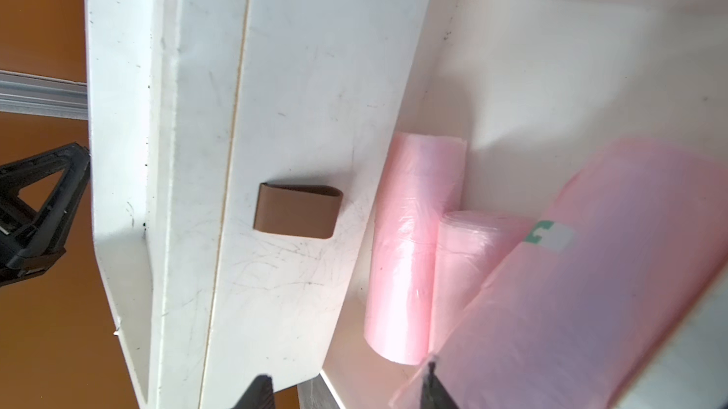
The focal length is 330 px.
With the gripper held still, toward which side of the image should the pink roll located at (423,172) be moved to come in line with it?
A: right B: left
Answer:
B
Is the end effector offset to the left relative to the looser roll located at (479,238)?
A: No B: Yes
Answer:
B
For reaching the pink roll located at (423,172), does the looser roll located at (479,238) go up or down in the picture?
A: down B: up
Answer:
B
Would the fingertips undershoot the level of the pink roll located at (423,172) were the gripper moved 43 mm forward along its axis?
A: No B: Yes
Answer:
B
